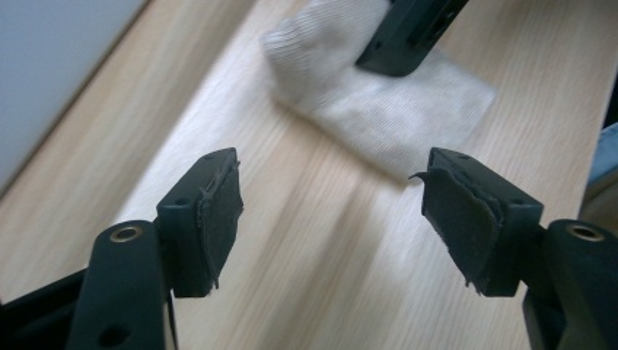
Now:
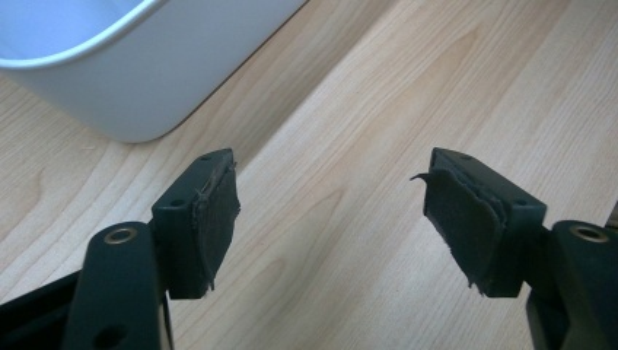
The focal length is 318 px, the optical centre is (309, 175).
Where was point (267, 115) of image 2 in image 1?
[60, 259]
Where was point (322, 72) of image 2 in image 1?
[137, 169]
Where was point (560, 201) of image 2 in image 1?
hidden
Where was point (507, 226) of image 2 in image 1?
on the gripper
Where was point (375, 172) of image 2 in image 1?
[228, 313]
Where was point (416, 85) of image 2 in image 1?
[274, 160]
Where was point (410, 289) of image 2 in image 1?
out of view
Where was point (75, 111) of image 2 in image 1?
out of view
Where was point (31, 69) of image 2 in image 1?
out of view
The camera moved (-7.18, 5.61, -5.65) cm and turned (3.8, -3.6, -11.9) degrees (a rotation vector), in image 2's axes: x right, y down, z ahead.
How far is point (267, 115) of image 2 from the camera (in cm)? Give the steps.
In image 1: (60, 259)
Lens distortion: small
Corrected for the turn = (60, 259) rotated by (-3.8, 3.6, 11.9) degrees = (74, 227)
Disparity in x = 74 - 267 = -193 px
Pixels from centre = 74 - 309 = -235 px
Depth = (focal length * move right - pixels from centre * move ahead) / disparity = (318 * (-7.18) - (-235) * (-5.65)) / (-193) = (-2283.24 - 1327.75) / (-193) = -3610.99 / (-193) = 18.7 cm
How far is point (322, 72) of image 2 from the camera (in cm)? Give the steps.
In image 1: (137, 169)
Lens distortion: small
Corrected for the turn = (137, 169) rotated by (-3.8, 3.6, 11.9) degrees = (165, 158)
Disparity in x = 165 - 322 = -157 px
Pixels from centre = 165 - 309 = -144 px
Depth = (focal length * move right - pixels from centre * move ahead) / disparity = (318 * (-7.18) - (-144) * (-5.65)) / (-157) = (-2283.24 - 813.6) / (-157) = -3096.84 / (-157) = 19.7 cm
